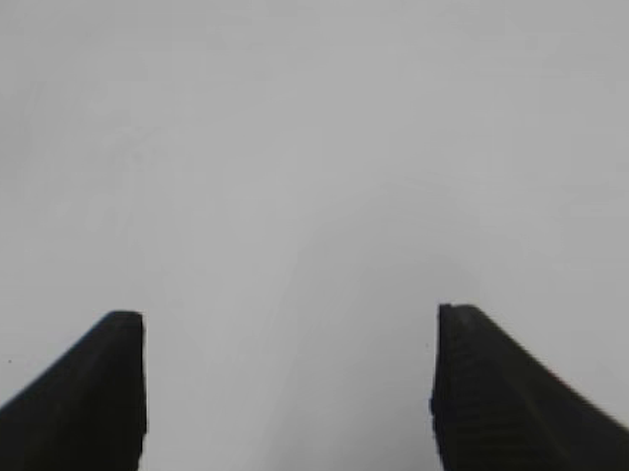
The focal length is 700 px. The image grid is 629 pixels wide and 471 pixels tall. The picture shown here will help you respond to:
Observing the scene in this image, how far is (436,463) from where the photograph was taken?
1.137ft

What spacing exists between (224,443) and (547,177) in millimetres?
257

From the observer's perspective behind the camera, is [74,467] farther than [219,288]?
No

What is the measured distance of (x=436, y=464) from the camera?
34.6 cm

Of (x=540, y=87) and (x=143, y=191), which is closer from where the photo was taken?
(x=143, y=191)

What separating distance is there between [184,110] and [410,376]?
23.1cm

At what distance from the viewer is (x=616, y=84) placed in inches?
19.44

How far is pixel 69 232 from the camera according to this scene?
410 millimetres

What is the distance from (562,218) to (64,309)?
0.296 m

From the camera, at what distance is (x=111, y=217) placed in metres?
0.417

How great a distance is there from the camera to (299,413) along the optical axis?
14.05 inches

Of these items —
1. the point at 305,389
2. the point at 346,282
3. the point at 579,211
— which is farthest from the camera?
the point at 579,211

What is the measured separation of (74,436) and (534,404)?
0.056 metres

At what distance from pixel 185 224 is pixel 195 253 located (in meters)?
0.023

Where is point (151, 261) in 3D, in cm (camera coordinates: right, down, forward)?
(-9.4, 1.5, 40.2)

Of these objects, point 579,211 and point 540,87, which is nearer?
point 579,211

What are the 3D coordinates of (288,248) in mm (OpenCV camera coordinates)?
(-16, 8, 410)

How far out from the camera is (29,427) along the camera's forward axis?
0.081 metres

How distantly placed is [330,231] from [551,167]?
0.152 metres

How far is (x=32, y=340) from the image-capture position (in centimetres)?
37.2

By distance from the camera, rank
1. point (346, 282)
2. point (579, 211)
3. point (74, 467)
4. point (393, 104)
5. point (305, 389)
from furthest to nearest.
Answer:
point (393, 104)
point (579, 211)
point (346, 282)
point (305, 389)
point (74, 467)

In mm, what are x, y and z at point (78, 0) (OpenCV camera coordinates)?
(-178, -178, 524)

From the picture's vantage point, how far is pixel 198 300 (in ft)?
1.276
